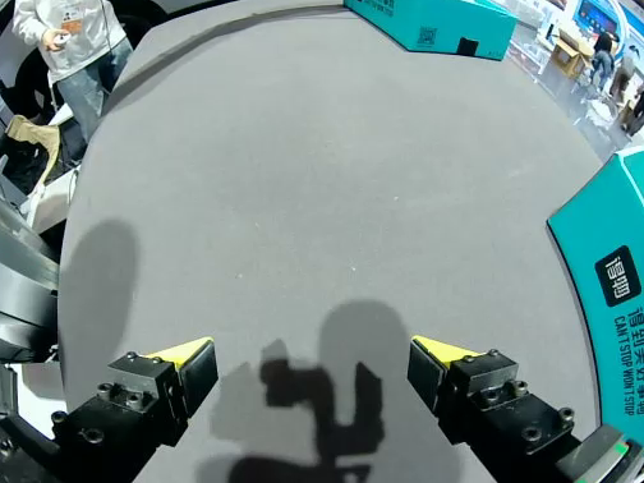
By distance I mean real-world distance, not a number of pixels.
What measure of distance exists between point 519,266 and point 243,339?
0.283m

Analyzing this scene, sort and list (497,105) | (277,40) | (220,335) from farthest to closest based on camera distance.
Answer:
(277,40) → (497,105) → (220,335)

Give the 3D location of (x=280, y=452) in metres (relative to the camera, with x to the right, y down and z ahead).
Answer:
(-0.031, 0.168, 0.165)

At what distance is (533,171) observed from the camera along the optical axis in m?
0.293

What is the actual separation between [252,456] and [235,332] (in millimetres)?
110

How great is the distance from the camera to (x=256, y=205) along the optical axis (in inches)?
10.29

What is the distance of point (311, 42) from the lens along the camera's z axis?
42.4 cm

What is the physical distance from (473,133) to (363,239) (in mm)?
240

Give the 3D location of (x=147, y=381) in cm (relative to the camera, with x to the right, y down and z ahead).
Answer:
(-5.2, 4.2, 6.1)

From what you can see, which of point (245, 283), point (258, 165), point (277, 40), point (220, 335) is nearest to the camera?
point (220, 335)

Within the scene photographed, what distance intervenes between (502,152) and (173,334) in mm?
449

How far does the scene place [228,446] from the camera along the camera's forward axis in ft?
0.540

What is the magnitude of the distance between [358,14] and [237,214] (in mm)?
651

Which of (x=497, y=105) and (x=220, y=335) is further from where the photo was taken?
(x=497, y=105)

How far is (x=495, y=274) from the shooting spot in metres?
0.231

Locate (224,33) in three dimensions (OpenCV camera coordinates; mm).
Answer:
(-225, -495, 471)

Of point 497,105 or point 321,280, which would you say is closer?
point 321,280

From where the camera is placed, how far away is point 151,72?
0.410 metres

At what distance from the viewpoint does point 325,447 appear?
16.8 cm

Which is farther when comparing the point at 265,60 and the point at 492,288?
the point at 265,60

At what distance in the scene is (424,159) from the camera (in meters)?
0.290

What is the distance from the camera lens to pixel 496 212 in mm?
261

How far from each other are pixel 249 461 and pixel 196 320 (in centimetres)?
13.3
